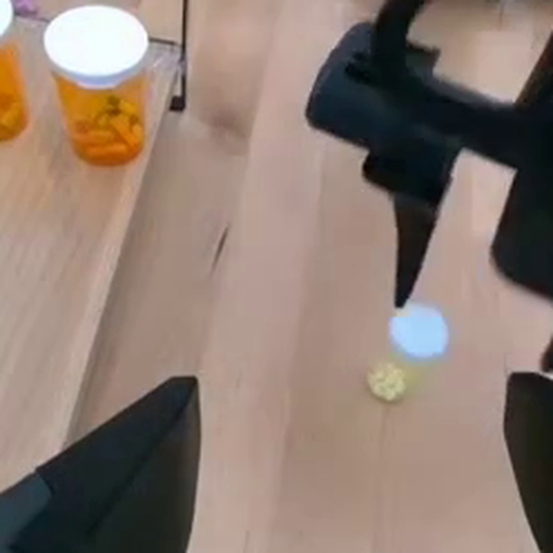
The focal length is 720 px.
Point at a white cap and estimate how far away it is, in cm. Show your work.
Pixel: (99, 41)
Edge pixels: (45, 46), (148, 46)
Span in the image = 148 − 45 = 103 px
Real span ≈ 4.4 cm
Depth = focal length × real span ÷ span in the image = 720 × 4.4 ÷ 103 = 30.8 cm
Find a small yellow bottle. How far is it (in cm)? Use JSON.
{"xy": [420, 324], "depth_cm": 32.6}
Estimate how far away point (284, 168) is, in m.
0.443
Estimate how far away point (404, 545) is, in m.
0.337
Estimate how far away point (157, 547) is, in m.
0.080
